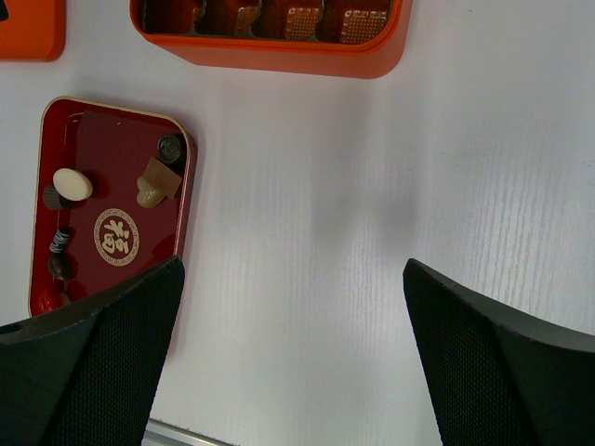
[INFO] the dark red tray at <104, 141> offset left or right of the gripper: 183 millimeters left
[INFO] the orange lid left-right relation to gripper: Left
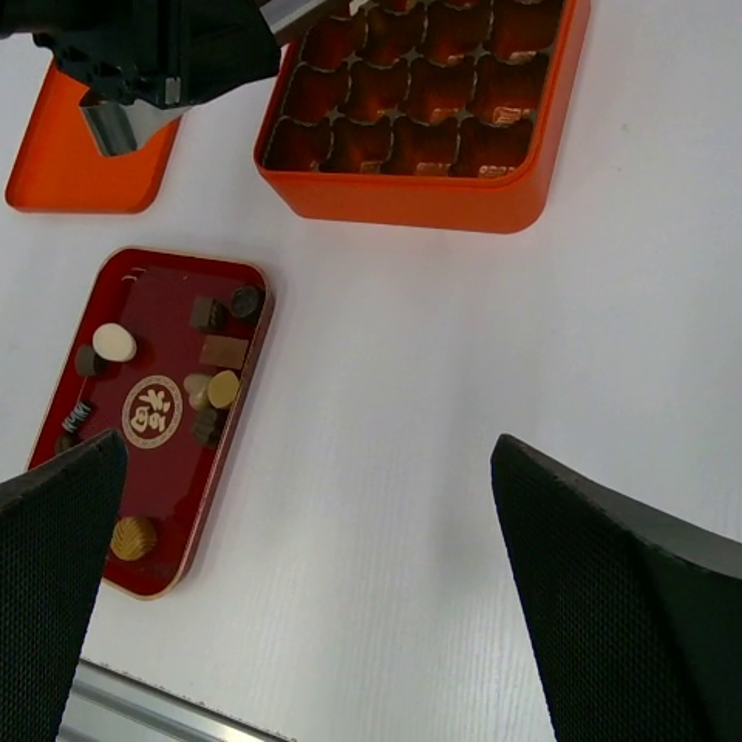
[INFO] the orange box at <326, 155> offset left or right of the gripper: 8 millimeters right
[INFO] the red tray at <146, 289> left-right relation to gripper: Left
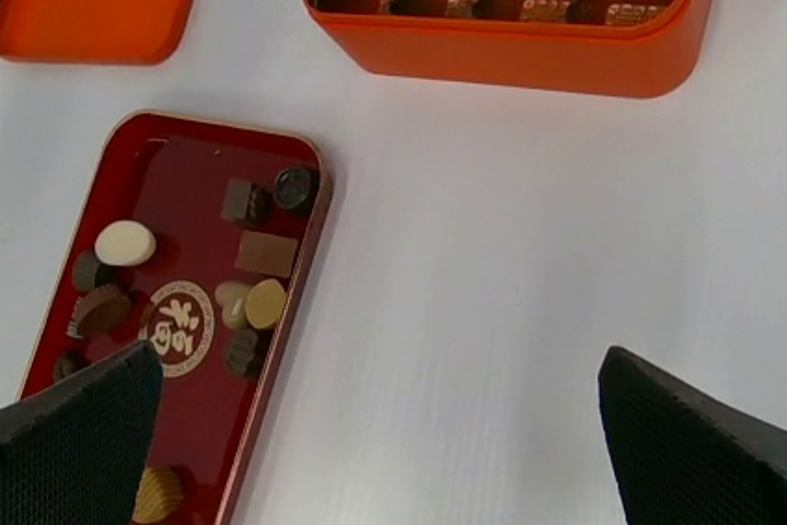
[INFO] the red tray at <167, 164> offset left or right of the gripper: 135 millimeters left
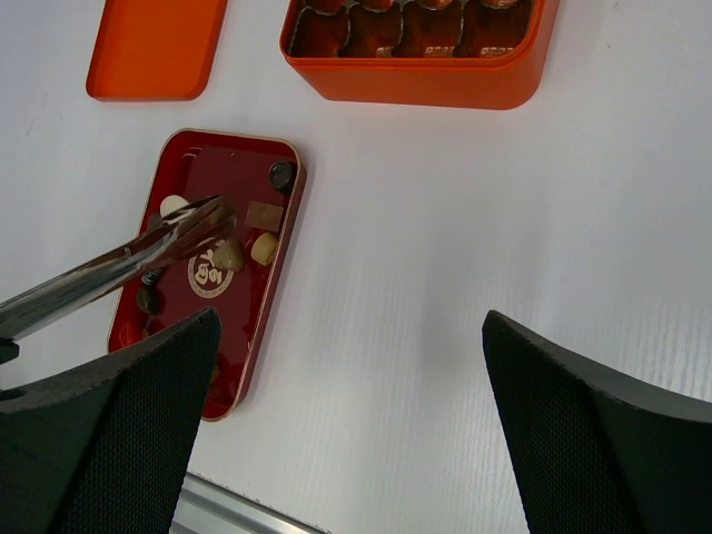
[INFO] the red tray at <201, 164> offset left or right of the gripper: 149 millimeters left
